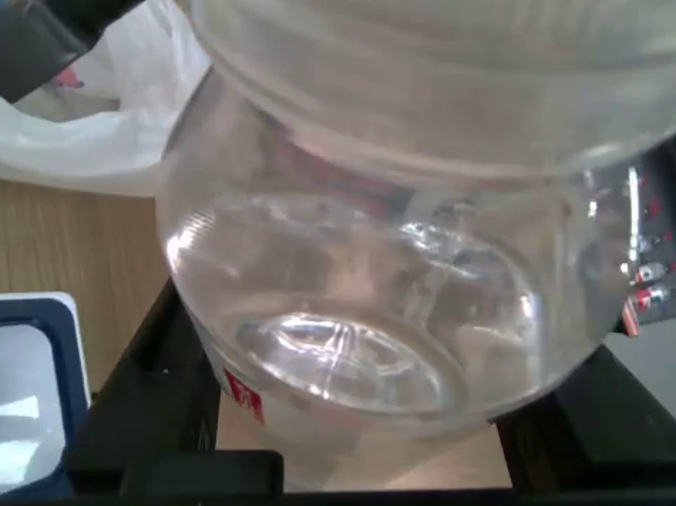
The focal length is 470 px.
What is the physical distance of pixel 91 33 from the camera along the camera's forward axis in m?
0.233

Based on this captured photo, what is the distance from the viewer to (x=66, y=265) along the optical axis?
29.8 centimetres

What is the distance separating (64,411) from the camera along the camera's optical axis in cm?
19.5

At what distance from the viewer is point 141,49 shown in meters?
0.345

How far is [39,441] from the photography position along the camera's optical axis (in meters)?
0.182

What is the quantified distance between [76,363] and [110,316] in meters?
0.121

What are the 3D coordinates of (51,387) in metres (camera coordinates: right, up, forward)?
(-0.125, -0.059, 0.194)

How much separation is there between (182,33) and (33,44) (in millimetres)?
143

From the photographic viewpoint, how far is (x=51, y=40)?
221 millimetres

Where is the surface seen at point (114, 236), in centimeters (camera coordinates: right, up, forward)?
(-17.3, 1.3, 34.9)

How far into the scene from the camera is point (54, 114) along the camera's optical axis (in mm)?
310

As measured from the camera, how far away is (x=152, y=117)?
0.911 ft

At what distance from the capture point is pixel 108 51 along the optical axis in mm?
343

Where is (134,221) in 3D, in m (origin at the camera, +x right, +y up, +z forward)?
(-0.170, 0.027, 0.376)
